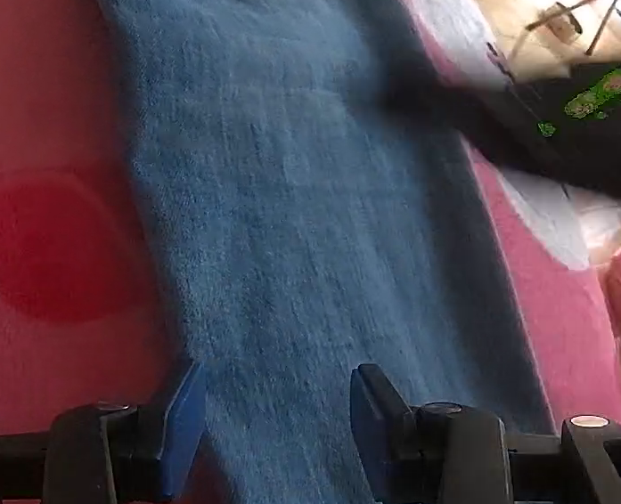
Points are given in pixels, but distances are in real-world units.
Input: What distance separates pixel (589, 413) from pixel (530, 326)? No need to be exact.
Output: 6 cm
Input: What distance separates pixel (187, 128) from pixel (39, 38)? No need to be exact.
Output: 6 cm
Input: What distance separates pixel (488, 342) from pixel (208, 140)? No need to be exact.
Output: 13 cm
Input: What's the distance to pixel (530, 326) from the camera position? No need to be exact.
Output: 29 cm
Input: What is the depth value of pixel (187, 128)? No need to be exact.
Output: 21 cm
